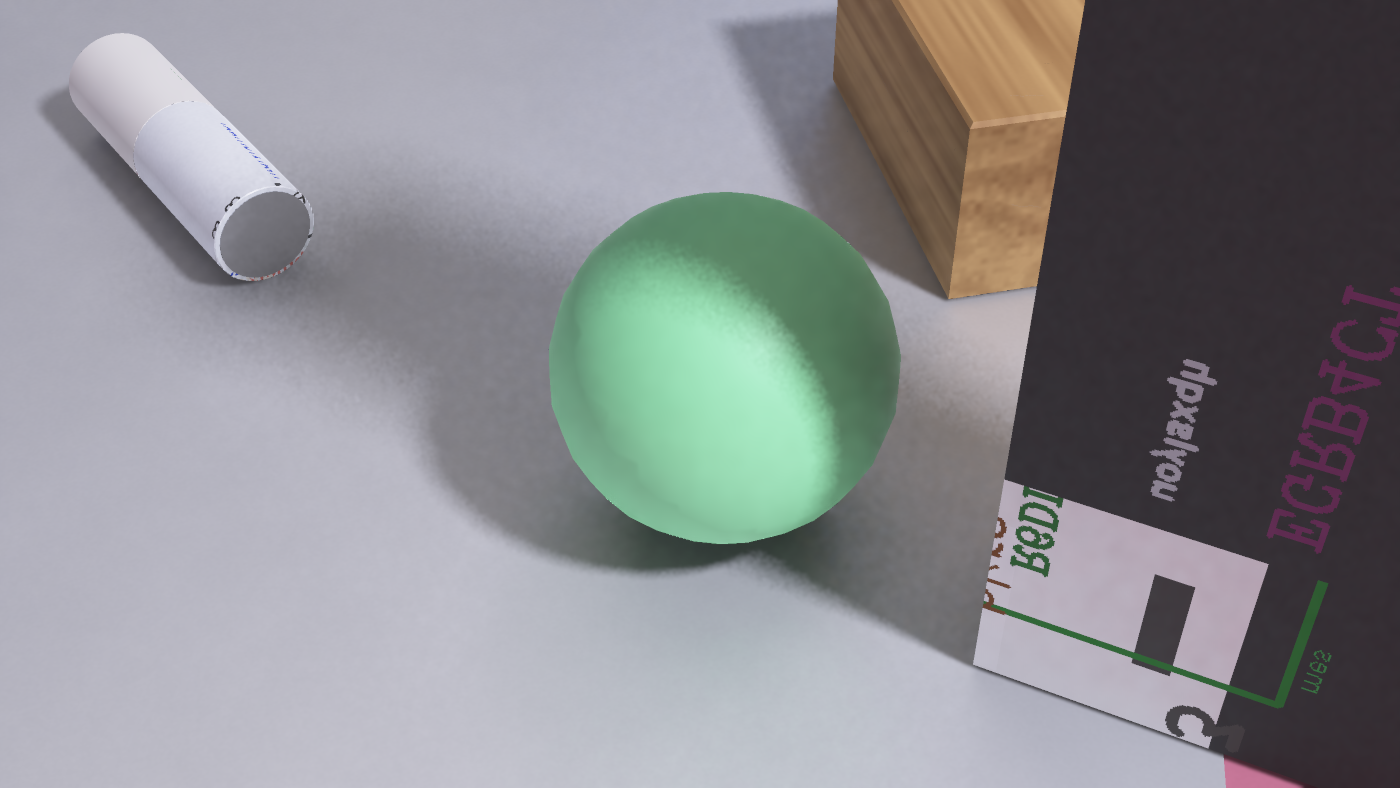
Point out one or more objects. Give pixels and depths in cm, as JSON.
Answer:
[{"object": "ball", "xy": [724, 367], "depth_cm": 25.8}]

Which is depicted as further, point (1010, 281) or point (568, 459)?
point (1010, 281)

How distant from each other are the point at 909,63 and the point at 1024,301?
51mm

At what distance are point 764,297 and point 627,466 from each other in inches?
1.31

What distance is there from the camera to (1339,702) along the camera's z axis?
9.73 inches

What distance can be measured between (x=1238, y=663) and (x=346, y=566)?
14.1 cm

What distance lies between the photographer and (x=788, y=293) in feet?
0.858

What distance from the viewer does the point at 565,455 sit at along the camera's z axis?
0.312 metres

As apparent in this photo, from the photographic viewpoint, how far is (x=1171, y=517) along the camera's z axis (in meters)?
0.239

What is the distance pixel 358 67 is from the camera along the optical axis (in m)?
0.405

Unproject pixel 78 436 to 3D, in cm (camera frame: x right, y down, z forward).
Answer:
(-11.1, 0.8, 31.5)

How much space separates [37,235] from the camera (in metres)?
0.358

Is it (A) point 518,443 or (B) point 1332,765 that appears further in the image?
(A) point 518,443

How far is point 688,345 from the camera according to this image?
0.258 m

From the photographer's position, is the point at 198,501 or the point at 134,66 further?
the point at 134,66

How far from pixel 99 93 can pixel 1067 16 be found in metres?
0.197

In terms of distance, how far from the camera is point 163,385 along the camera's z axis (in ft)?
1.067

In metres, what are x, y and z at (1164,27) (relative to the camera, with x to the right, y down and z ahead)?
(0.051, -0.040, 0.195)
